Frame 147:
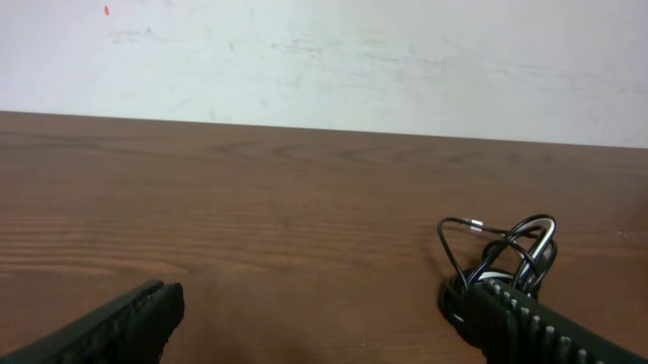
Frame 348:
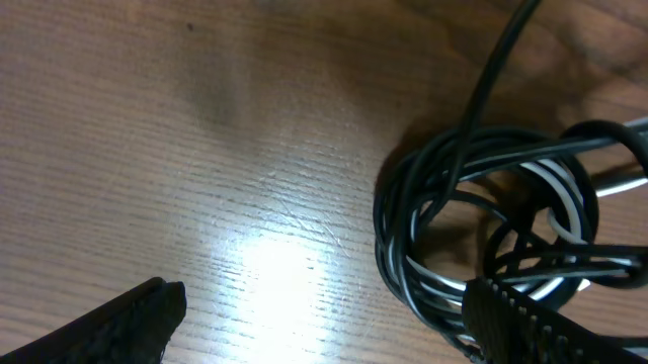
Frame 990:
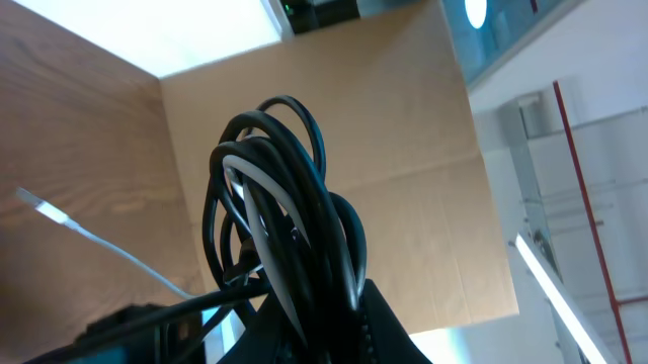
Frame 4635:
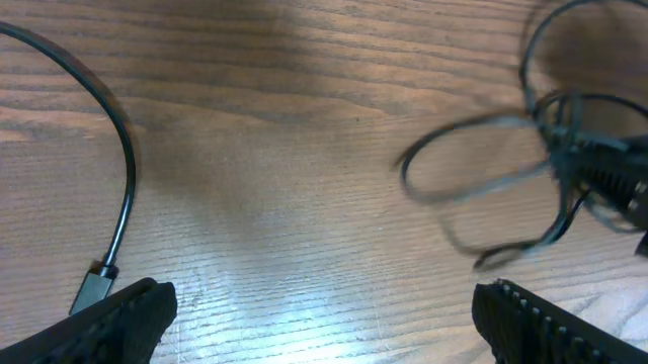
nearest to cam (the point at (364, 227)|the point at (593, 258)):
The point at (364, 227).
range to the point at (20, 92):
18.2 cm.
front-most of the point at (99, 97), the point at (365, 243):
The point at (99, 97).
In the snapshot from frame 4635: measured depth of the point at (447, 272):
26.0 cm.
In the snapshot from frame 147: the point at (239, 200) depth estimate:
40.7 cm.
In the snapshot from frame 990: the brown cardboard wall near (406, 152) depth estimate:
80.2 cm.
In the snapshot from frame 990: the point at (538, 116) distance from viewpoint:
269.2 cm.
